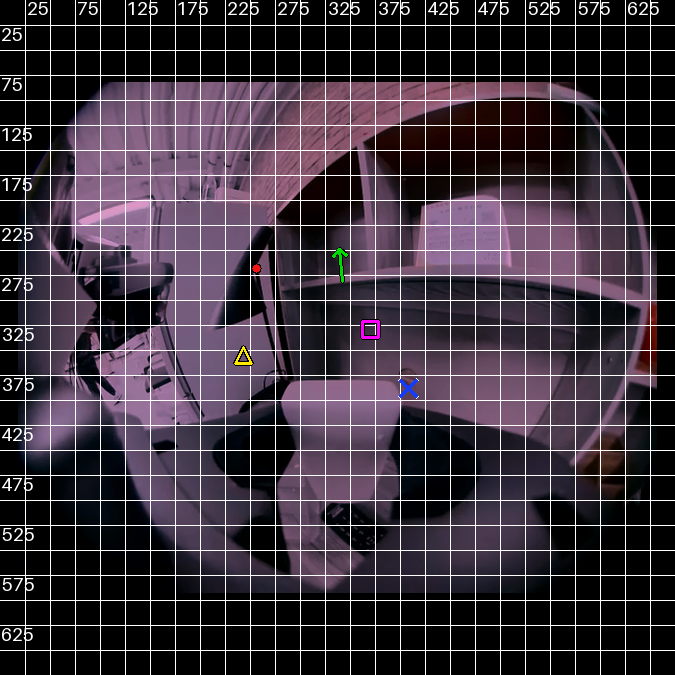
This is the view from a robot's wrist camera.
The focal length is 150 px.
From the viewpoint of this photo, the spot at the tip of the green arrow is 15.5 in away.
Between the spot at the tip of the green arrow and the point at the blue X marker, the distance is 16.4 in.
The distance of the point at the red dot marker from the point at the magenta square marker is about 13.6 in.
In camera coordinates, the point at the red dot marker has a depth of 13.6 in.
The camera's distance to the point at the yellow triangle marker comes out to 25.4 in.
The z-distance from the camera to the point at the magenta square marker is 15.2 in.
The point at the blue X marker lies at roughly 13.3 in from the camera.
